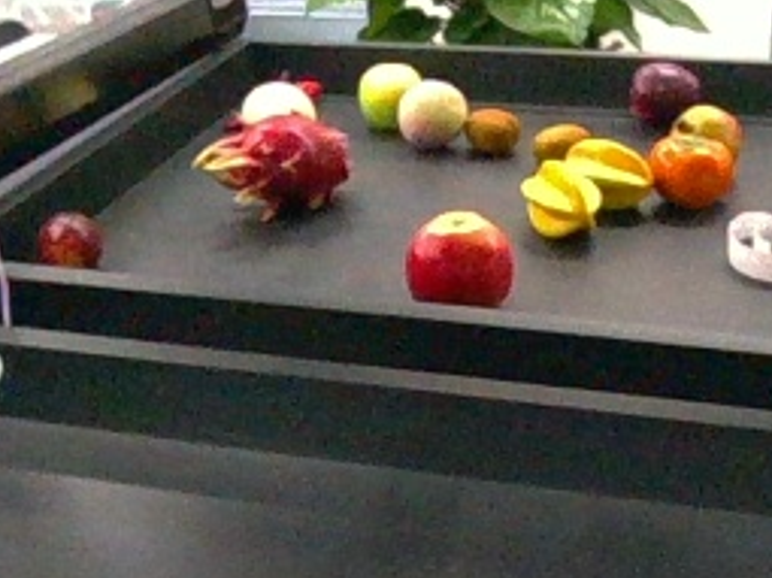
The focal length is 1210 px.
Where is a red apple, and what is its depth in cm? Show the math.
Position in the image: (455, 255)
Edge pixels: (407, 260), (513, 260)
Apparent span = 513 − 407 = 106 px
Actual span ≈ 9.4 cm
Depth = focal length × actual span ÷ apparent span = 1210 × 9.4 ÷ 106 = 107.3 cm
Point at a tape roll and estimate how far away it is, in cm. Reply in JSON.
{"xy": [770, 249], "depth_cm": 115.0}
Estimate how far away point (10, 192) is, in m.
1.185
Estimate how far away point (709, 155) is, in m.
1.266
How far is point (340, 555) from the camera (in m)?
0.775
